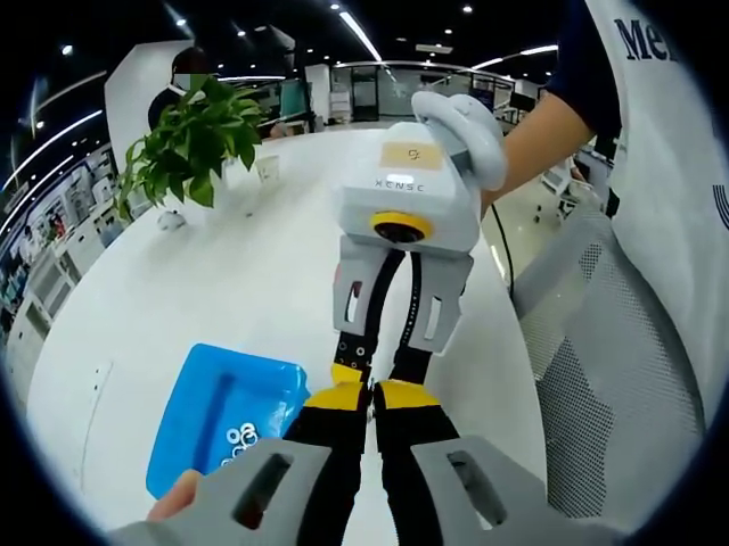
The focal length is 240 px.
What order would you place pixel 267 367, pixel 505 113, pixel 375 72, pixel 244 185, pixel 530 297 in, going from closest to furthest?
pixel 267 367 → pixel 530 297 → pixel 244 185 → pixel 505 113 → pixel 375 72

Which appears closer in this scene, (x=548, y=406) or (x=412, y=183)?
(x=412, y=183)

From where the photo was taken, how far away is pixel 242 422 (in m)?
0.17

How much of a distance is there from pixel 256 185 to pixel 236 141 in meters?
0.28

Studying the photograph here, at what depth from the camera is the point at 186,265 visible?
36.4 centimetres

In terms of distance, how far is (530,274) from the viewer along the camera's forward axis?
27.0 cm

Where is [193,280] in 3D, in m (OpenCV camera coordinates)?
(-0.302, 0.009, 0.333)

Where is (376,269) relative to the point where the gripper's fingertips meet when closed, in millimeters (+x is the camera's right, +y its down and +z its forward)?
(1, -62, 39)

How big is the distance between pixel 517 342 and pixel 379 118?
262.79 inches

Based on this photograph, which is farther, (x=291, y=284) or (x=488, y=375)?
(x=291, y=284)

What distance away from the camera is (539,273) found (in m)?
0.26

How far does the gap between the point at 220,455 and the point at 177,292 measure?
0.937 ft

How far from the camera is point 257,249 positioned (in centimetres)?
38.5

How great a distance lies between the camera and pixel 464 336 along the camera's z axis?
9.77 inches

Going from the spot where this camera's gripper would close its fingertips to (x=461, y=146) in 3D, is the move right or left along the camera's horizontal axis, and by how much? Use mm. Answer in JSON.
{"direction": "right", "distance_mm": 39}

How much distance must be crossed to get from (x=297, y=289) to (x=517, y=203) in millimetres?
2933

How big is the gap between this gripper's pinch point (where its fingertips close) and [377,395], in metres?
0.008

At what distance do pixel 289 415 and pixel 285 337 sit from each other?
0.383 feet

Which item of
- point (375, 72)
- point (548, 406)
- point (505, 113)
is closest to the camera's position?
point (548, 406)

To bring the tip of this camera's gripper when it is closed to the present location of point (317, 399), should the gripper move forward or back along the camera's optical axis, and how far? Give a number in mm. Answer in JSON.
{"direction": "back", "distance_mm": 27}

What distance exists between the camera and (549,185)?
1.65 meters

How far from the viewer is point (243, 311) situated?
284 mm

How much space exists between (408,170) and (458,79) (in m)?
6.59

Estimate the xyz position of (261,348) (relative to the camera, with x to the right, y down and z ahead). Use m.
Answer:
(-0.122, 0.083, 0.244)

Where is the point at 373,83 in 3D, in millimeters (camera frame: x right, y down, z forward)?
(90, -4925, 4750)

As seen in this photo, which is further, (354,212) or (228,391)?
(228,391)

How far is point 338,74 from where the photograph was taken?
4639 millimetres
